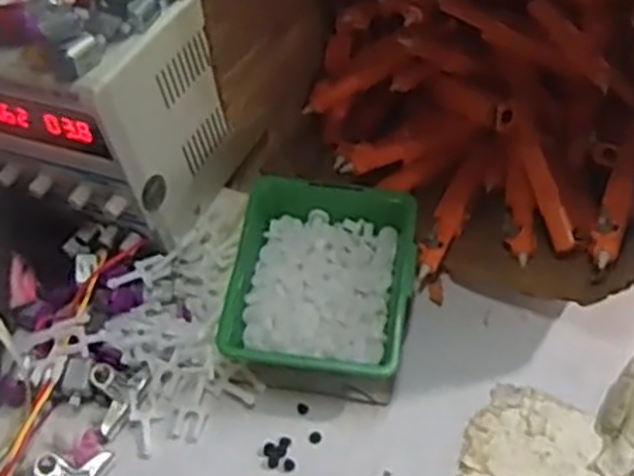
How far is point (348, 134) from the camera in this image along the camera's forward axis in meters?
0.622

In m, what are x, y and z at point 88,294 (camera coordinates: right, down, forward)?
(-0.148, 0.036, 0.549)

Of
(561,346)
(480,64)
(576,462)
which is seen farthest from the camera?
(480,64)

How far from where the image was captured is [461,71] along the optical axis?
597 mm

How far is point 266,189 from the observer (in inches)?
21.54

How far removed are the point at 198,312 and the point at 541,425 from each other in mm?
231

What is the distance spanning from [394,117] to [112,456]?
0.311 metres

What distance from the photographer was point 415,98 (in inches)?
24.76

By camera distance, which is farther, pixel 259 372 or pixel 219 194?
pixel 219 194

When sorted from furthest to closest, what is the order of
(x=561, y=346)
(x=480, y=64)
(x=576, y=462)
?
(x=480, y=64) > (x=561, y=346) > (x=576, y=462)

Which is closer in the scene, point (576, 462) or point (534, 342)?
point (576, 462)

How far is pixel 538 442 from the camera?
0.492 meters

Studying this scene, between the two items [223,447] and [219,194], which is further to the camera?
[219,194]

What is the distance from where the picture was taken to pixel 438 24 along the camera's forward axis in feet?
1.941

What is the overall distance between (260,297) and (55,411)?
0.140 meters

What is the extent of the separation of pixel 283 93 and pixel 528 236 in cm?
19.6

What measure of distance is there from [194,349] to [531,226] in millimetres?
236

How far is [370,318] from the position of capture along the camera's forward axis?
0.516m

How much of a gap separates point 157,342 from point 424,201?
0.205 meters

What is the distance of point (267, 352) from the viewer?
509 millimetres

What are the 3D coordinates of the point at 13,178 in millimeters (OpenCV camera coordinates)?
(-206, -41, 573)

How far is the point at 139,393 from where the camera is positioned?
1.716ft

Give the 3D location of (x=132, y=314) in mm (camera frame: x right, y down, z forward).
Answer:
(-117, 48, 540)
